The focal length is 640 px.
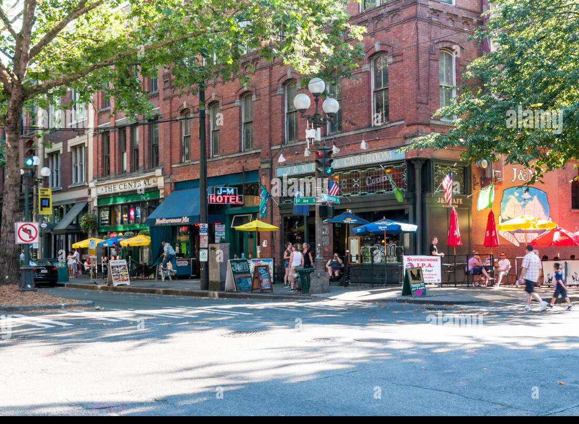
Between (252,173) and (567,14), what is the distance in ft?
49.8

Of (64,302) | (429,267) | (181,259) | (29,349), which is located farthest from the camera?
(181,259)

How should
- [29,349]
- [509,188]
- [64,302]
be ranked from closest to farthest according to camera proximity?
[29,349] → [64,302] → [509,188]

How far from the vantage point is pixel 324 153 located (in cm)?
2082

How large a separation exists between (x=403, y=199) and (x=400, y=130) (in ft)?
8.44

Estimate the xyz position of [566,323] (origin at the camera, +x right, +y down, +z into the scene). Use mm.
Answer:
(5557, 2250, 12757)

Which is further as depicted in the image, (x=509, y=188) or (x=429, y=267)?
(x=509, y=188)

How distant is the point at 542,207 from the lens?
84.8ft

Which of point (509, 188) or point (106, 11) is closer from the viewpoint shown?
point (106, 11)

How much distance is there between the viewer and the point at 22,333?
464 inches

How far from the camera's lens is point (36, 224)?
18.3 meters

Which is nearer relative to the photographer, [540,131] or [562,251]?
[540,131]

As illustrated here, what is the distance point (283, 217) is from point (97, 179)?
55.6 feet

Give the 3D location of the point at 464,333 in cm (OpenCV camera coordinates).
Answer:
(305, 213, 1110)

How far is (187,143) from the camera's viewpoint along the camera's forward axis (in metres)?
34.0

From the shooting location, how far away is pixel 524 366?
25.7 feet

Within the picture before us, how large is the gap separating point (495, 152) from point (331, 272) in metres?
7.96

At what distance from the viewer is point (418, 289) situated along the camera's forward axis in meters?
18.8

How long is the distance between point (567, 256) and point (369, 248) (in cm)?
886

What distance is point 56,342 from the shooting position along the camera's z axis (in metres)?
10.6

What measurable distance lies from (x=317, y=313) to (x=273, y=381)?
802 cm

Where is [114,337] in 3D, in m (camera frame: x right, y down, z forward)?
(-3.00, 2.16, 11.04)
